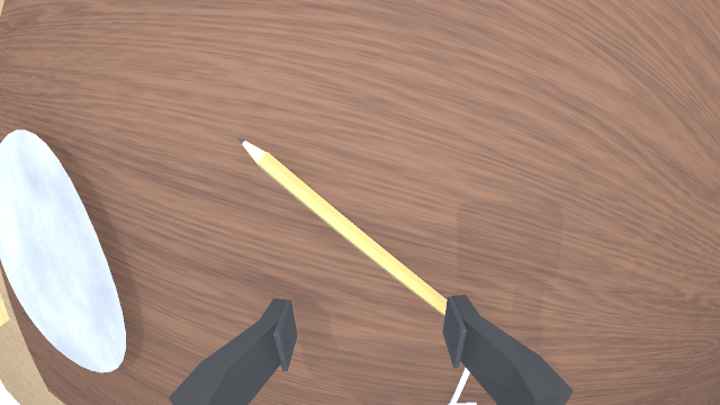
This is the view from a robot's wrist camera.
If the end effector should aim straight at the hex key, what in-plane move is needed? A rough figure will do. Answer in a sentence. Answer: To aim the arm at the hex key, jog it 6 cm right and 7 cm down.
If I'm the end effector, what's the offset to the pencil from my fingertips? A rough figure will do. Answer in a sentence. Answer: Measured from the fingertips in the gripper frame, the pencil lies 1 cm left, 4 cm up and 1 cm forward.
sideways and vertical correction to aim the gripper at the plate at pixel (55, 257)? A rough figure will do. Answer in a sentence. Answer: In its own frame, the gripper should go toward the plate by 23 cm left and 1 cm up.
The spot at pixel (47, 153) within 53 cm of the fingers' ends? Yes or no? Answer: yes
